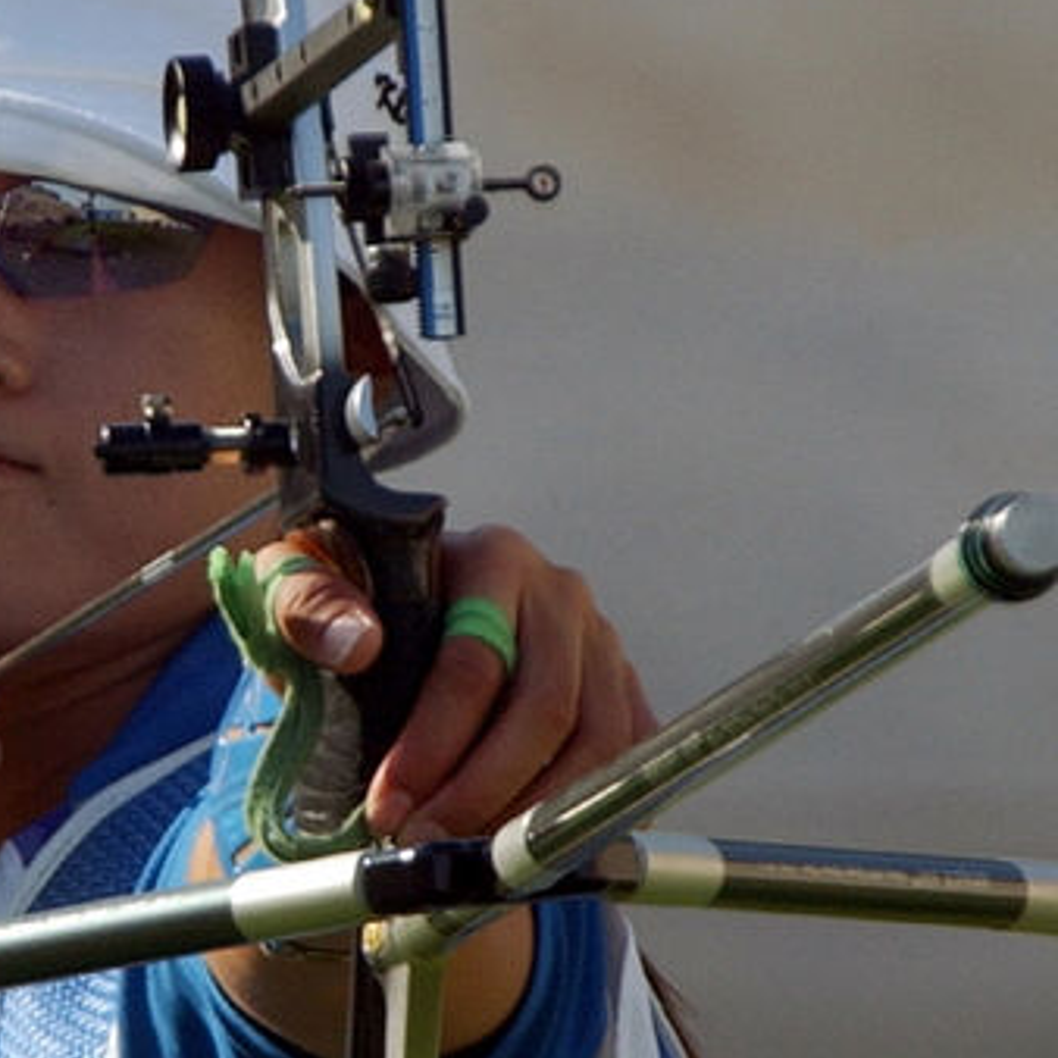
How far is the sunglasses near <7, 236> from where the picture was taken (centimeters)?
Somewhere near 142.7 cm.
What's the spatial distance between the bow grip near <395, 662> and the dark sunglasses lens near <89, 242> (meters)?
The distance is about 0.319 m.
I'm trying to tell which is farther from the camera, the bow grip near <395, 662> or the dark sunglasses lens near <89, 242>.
The dark sunglasses lens is the more distant one.
